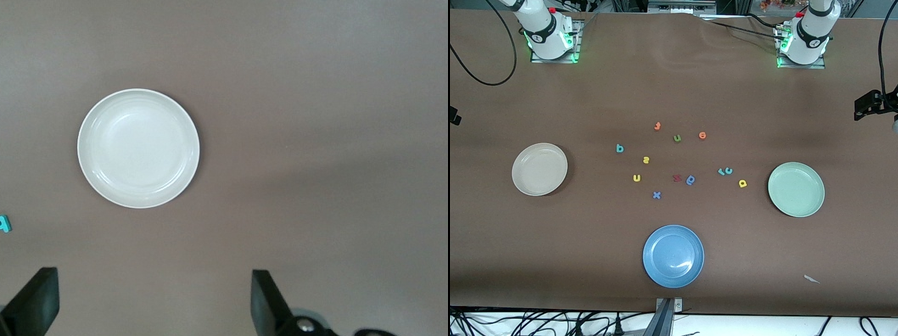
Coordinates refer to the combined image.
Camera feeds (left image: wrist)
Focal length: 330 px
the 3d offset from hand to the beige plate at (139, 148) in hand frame In gripper coordinates, the offset from the fingertips to the beige plate at (139, 148) is 2.1in to the left, 1.2in up and 15.6in forward.
